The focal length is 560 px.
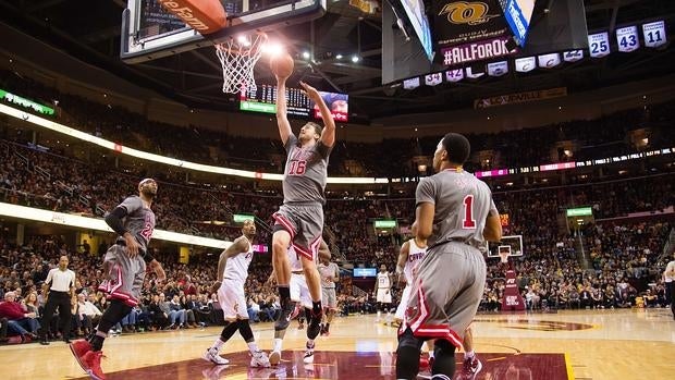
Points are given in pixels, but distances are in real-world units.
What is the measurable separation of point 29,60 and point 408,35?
21.5 metres

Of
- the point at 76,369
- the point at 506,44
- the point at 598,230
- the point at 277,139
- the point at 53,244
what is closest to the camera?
the point at 76,369

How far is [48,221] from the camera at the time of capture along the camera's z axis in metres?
21.7

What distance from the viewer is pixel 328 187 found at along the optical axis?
40344mm

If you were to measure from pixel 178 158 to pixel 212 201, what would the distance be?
3.77 metres

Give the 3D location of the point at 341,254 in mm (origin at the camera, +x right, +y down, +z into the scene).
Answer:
(241, 4068, 35375)

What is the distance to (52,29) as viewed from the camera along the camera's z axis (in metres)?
26.5

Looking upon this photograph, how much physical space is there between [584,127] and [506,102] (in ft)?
17.4

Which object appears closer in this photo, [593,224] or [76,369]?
[76,369]

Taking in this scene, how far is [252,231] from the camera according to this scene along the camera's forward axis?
6988 mm

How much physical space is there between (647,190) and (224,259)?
111ft

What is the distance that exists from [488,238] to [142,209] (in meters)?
3.33

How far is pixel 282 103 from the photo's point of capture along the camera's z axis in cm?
577

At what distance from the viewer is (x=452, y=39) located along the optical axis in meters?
11.9

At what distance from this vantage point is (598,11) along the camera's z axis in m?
26.1

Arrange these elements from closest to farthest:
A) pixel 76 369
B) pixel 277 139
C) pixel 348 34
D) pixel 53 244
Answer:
pixel 76 369
pixel 53 244
pixel 348 34
pixel 277 139

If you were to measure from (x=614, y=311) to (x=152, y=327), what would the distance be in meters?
15.4

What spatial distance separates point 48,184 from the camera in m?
23.9

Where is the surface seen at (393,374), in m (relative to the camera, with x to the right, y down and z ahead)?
(0.50, 1.64, 4.98)

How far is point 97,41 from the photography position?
28578 millimetres

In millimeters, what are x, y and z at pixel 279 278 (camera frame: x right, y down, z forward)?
(-554, 839, 5312)

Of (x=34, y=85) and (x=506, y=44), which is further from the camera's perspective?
(x=34, y=85)

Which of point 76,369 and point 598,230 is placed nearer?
point 76,369
